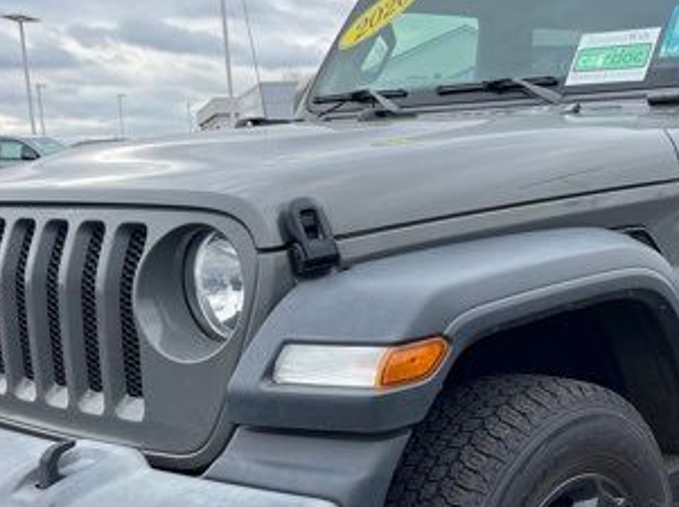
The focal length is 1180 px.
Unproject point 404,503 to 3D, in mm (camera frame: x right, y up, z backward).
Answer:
(116, -450, -2104)

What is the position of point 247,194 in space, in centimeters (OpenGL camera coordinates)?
(-16, 10, -217)

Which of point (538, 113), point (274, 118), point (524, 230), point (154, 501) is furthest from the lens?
point (274, 118)

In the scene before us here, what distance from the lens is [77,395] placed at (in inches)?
93.9

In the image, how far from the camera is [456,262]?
222 cm

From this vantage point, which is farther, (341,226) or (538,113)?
(538,113)

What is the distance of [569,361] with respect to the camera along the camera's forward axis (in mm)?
2802

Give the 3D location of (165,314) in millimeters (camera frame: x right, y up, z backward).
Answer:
(-321, -116, -2257)

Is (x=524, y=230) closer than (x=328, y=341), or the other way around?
(x=328, y=341)

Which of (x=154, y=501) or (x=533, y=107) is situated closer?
(x=154, y=501)

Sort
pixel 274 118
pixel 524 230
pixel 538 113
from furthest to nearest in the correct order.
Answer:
pixel 274 118, pixel 538 113, pixel 524 230

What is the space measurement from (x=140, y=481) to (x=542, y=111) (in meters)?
1.57

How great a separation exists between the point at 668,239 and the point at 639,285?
0.38 metres

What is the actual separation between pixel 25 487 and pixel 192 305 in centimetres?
44

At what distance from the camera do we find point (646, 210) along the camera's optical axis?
8.85 feet

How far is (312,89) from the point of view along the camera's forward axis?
4.08 meters

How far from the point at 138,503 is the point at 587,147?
1.27 metres

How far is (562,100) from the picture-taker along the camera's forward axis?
320 cm

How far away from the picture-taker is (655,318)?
8.43 feet

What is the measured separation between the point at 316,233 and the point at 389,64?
183cm

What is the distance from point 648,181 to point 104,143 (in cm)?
135

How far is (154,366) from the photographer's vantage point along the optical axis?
223cm

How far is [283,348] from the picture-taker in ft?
6.78
